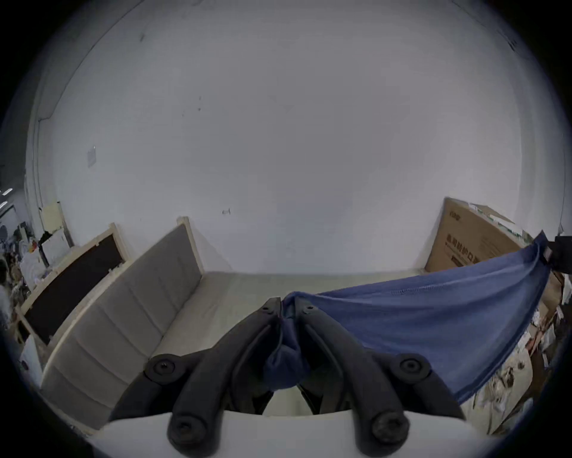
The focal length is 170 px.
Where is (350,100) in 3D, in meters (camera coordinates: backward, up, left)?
(-0.564, 0.561, -0.280)

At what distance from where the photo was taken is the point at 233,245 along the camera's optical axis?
0.923 meters

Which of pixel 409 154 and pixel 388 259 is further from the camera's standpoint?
pixel 388 259

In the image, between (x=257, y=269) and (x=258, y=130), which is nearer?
(x=258, y=130)

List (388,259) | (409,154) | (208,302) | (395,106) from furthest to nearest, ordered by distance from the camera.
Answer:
(388,259) → (208,302) → (409,154) → (395,106)

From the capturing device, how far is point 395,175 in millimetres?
687

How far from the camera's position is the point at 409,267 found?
2.948ft

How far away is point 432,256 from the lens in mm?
814

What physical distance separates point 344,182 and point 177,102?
3.129ft

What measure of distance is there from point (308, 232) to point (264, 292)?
1.285 ft

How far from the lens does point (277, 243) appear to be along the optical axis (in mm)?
896

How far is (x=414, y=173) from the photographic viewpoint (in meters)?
0.667

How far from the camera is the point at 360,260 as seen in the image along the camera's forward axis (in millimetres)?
898

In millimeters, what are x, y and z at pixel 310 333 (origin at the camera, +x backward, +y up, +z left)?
(-71, -50, -12)

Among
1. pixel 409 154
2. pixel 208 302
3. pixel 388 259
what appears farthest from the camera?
pixel 388 259

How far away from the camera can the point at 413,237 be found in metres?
0.813

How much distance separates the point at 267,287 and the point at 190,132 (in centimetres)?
90.8

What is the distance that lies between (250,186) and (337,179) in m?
0.402

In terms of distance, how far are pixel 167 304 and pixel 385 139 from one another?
4.214 ft

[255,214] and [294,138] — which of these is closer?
[294,138]

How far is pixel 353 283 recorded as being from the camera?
0.864m

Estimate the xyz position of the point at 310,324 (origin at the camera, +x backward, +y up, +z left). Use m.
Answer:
(-0.076, -0.047, -0.012)

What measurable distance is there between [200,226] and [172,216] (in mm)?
204
